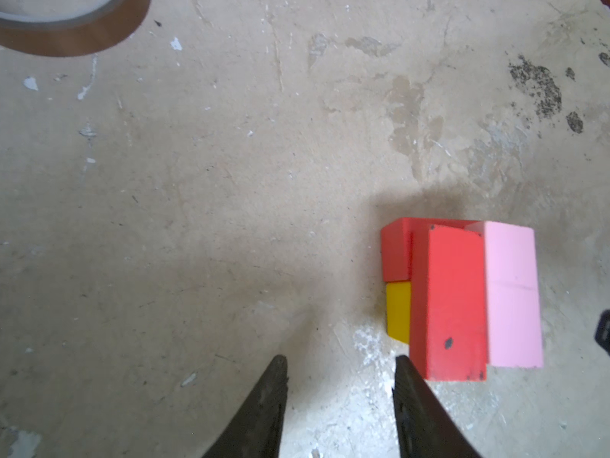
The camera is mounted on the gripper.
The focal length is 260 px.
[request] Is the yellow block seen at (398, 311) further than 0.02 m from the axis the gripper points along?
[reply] yes
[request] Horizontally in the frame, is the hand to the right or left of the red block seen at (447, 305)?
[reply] left
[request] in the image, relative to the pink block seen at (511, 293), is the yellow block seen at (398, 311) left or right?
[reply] left
